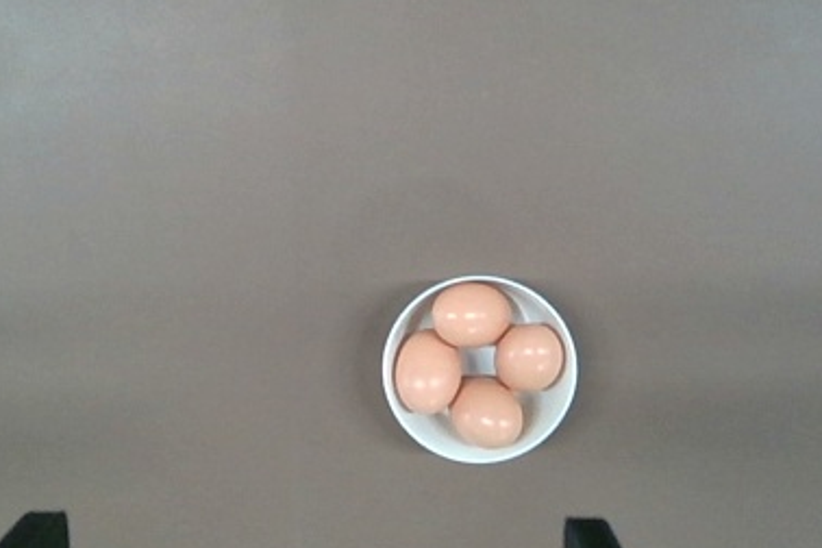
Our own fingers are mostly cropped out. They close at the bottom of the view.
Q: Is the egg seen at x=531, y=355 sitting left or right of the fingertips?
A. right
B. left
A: A.
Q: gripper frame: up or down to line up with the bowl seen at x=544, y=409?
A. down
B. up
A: A.
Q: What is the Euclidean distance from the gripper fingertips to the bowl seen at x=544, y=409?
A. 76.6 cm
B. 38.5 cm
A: B.
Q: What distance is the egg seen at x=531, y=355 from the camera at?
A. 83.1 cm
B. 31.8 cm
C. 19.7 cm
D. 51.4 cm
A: D.
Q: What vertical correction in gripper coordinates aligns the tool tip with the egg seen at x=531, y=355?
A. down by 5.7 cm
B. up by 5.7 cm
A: A.
